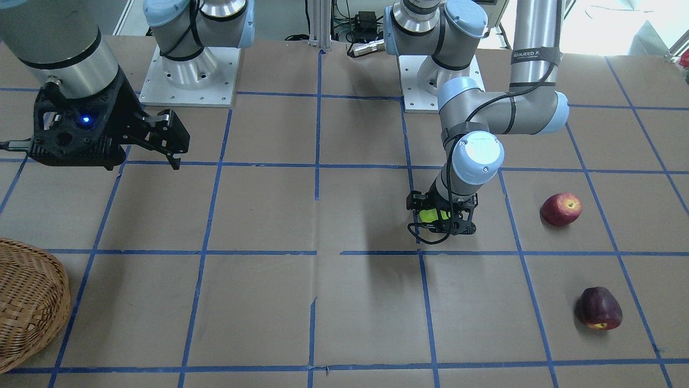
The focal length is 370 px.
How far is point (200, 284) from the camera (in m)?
0.802
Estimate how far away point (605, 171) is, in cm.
99.8
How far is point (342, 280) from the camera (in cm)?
82.6
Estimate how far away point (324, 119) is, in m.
1.044
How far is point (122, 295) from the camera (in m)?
0.787
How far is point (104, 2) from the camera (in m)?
2.572
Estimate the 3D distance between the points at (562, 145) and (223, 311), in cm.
97.2
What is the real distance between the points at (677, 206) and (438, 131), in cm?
62.8
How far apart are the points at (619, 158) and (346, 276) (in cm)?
82.3
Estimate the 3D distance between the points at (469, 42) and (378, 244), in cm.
56.2
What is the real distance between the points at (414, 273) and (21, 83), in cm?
120.2
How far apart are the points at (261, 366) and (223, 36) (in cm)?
76.5
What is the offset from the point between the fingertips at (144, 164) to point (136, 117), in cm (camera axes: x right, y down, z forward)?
4.4, -4.6, -9.8
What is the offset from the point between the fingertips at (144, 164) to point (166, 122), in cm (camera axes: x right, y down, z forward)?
7.3, -4.3, -8.6
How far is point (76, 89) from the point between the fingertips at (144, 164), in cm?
18.8
